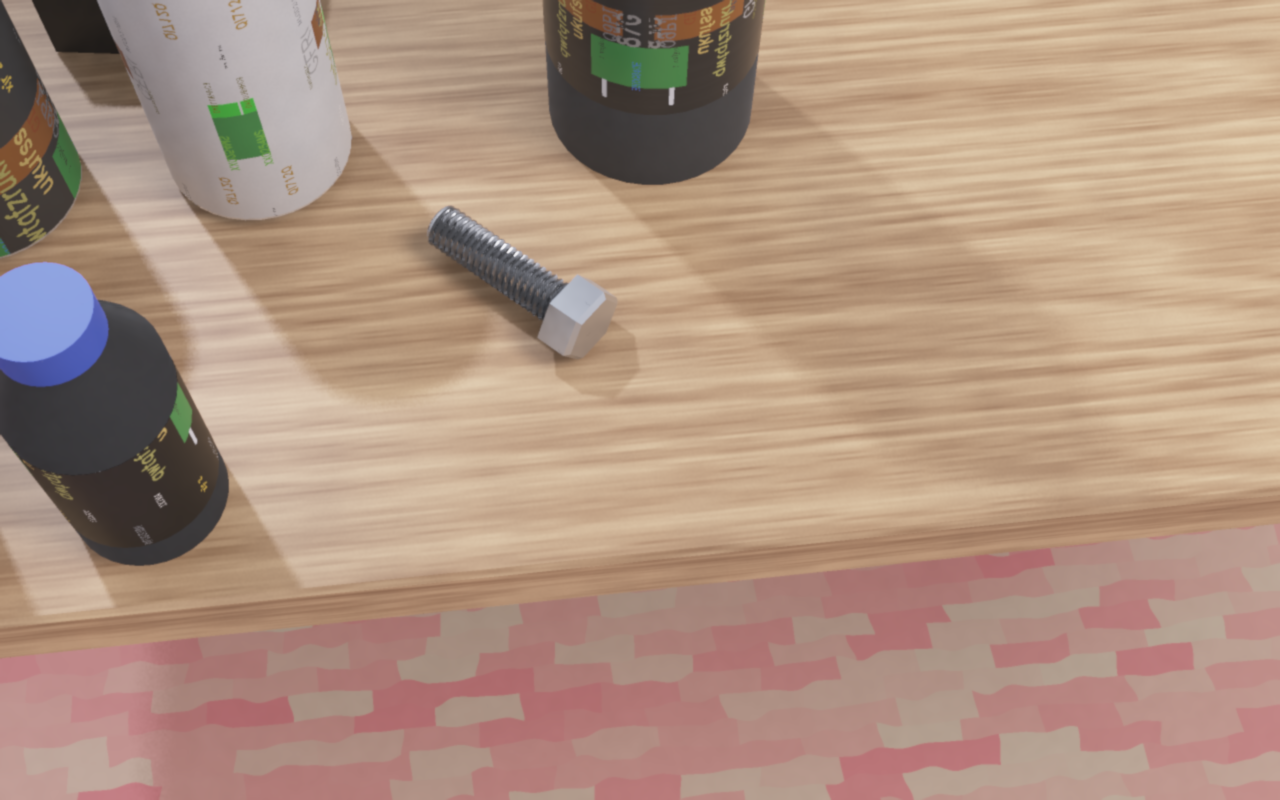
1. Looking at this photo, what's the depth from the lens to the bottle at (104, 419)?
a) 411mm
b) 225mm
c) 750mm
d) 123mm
a
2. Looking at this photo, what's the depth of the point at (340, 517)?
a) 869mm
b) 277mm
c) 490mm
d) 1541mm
c
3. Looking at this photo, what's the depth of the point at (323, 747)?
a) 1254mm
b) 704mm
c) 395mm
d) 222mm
a
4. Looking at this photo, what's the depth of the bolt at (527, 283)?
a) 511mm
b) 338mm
a
